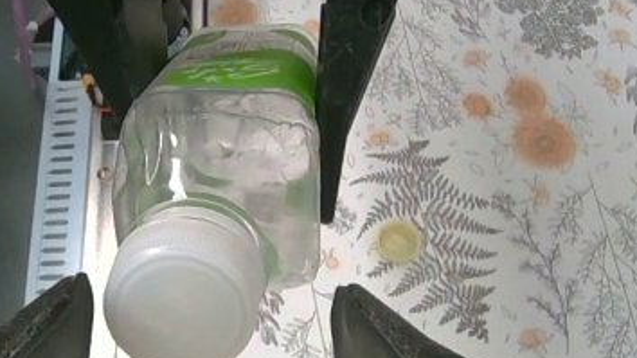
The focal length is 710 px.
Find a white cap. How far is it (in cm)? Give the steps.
Pixel: (189, 279)
Edge pixels: (112, 270), (258, 309)
Span in pixels = sqrt((258 - 112)^2 + (309 - 270)^2) = 151 px
Physical span ≈ 3.1 cm
Distance = focal length * physical span / span in pixels = 710 * 3.1 / 151 = 14.6 cm
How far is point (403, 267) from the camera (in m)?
0.502
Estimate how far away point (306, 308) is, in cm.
49.5
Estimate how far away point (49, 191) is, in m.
0.551
